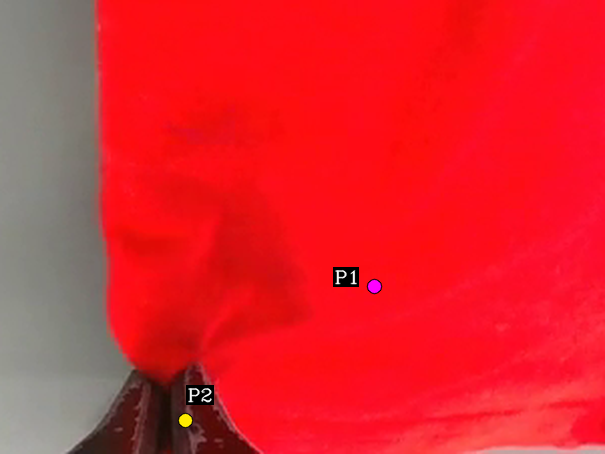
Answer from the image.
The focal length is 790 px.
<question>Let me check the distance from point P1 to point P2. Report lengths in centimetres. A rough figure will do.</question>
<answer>5cm.</answer>
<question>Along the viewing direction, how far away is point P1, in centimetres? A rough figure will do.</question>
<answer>15cm.</answer>
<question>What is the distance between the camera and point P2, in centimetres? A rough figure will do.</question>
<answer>10cm.</answer>
